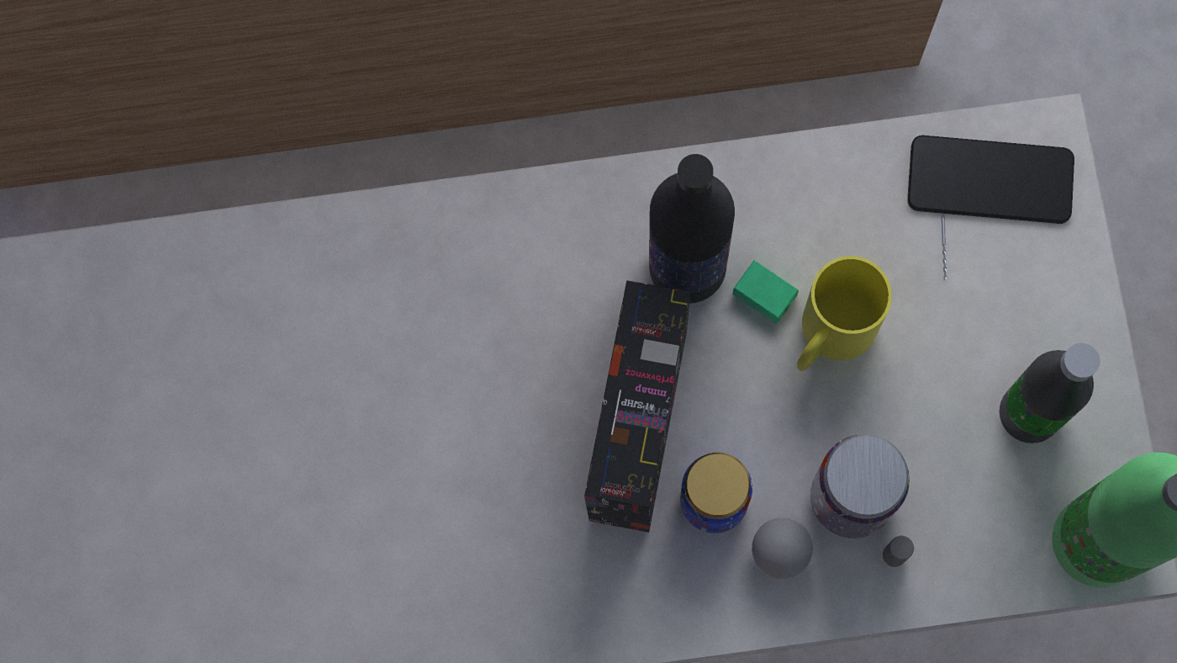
Distance of the bottle near 1049,393 relative to the block near 765,292? Use m. Answer: roughly 0.30 m
How far off is the bottle near 1049,393 from whoever took this picture? Use m. Answer: 1.75 m or so.
How far does the camera sit from pixel 989,187? Use m. Answer: Close to 1.95 m.
Check whether the distance from the camera to the block near 765,292 exceeds 4 m. Write 1 for yes and 0 for no. Answer: 0
